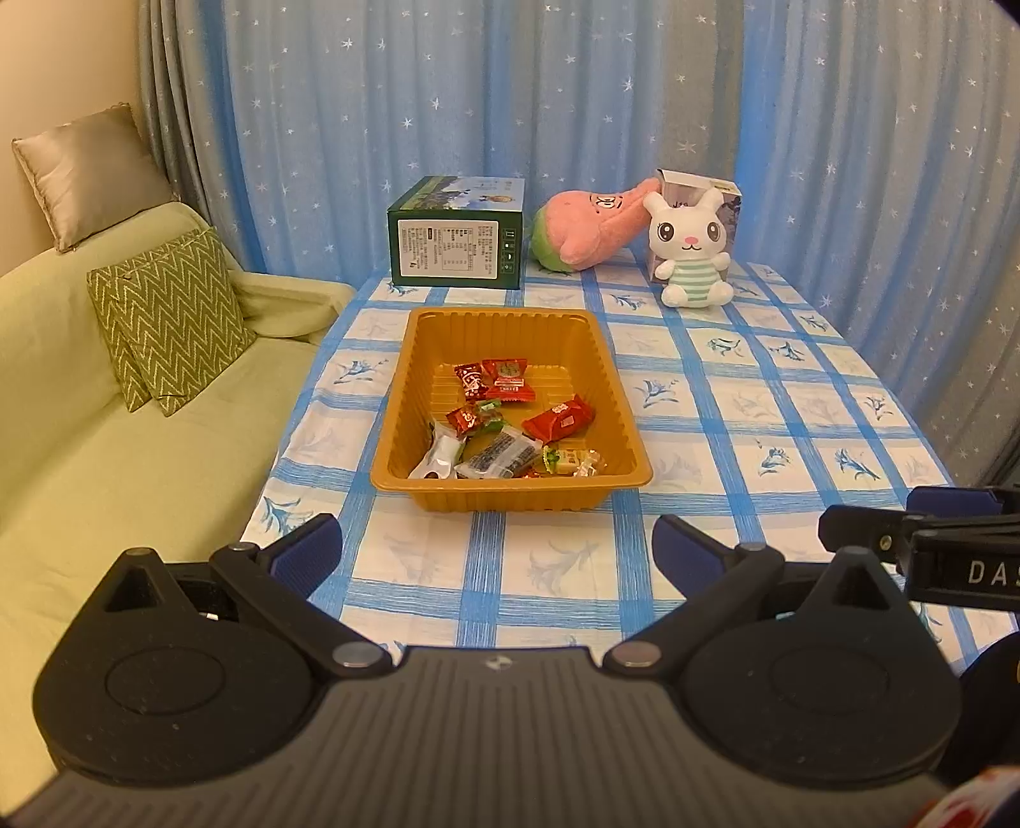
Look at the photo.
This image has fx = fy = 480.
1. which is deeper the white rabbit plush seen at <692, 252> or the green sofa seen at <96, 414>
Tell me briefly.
The farther one is the green sofa.
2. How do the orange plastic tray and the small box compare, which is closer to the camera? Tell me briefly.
The orange plastic tray is nearer.
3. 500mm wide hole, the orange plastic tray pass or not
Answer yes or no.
Yes.
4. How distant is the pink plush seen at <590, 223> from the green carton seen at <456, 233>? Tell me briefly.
Around 219mm, point to point.
